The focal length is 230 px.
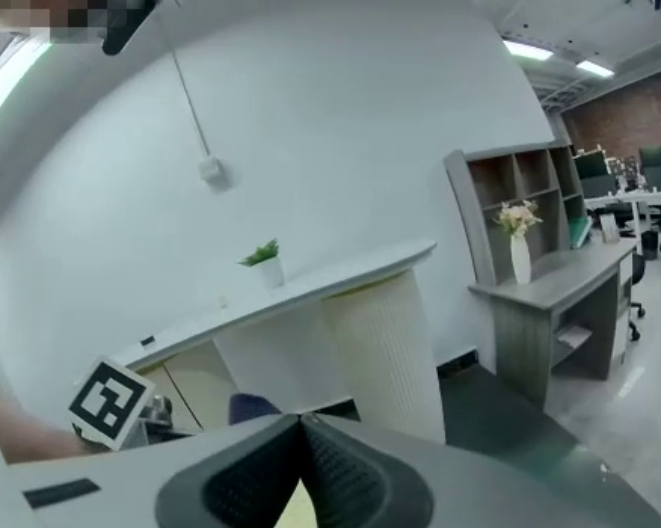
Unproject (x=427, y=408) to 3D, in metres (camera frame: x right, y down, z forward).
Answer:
(0.297, 0.406, 0.568)

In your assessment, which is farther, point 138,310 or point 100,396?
point 138,310

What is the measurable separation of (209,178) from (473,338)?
1519 millimetres

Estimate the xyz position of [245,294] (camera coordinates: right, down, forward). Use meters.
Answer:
(-0.377, 0.131, 0.962)

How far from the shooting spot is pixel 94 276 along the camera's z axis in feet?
2.85

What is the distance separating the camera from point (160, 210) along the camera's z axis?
0.91 metres

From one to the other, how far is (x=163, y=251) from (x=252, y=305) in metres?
0.71

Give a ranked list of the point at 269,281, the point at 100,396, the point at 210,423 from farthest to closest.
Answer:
the point at 269,281, the point at 210,423, the point at 100,396

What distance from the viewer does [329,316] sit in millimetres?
585

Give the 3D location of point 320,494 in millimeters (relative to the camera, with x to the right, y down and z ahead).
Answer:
(-1, 98, 69)

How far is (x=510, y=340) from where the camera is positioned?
923 mm

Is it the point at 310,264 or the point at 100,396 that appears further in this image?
the point at 310,264

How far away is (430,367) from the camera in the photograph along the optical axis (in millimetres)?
581

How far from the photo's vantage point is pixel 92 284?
2.844ft

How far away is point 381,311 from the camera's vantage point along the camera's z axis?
0.53 meters

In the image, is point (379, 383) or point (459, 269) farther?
point (459, 269)

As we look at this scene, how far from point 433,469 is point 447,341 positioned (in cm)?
122.9

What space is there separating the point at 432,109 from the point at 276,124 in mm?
751

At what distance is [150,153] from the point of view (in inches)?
35.21

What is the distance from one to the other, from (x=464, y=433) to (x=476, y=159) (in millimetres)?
1152

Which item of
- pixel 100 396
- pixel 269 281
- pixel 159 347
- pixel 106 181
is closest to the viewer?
pixel 100 396

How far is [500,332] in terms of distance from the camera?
100.4 centimetres

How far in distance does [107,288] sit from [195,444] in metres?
1.39
